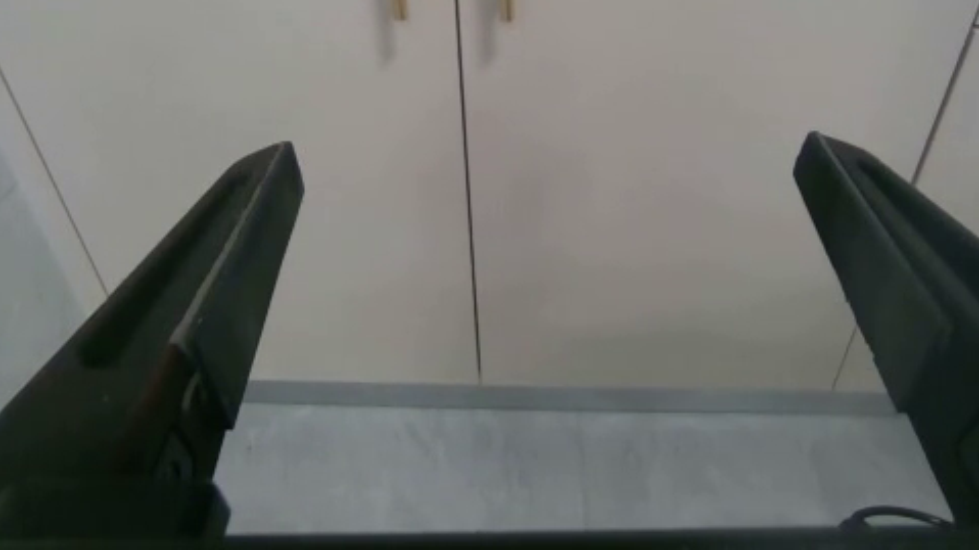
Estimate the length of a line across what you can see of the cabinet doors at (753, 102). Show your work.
Real size ≈ 37.3 cm
Edge pixels: (467, 102), (939, 102)
Apparent size = 939 - 467 = 472 px
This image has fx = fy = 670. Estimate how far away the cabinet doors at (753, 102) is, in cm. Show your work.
Distance = focal length * real size / apparent size = 670 * 37.3 / 472 = 52.9 cm
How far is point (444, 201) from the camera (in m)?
0.593
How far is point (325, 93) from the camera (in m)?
0.536
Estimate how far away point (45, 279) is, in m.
0.629
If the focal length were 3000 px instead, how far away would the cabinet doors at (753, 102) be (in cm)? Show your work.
Distance = focal length * real size / apparent size = 3000 * 37.3 / 472 = 237.1 cm
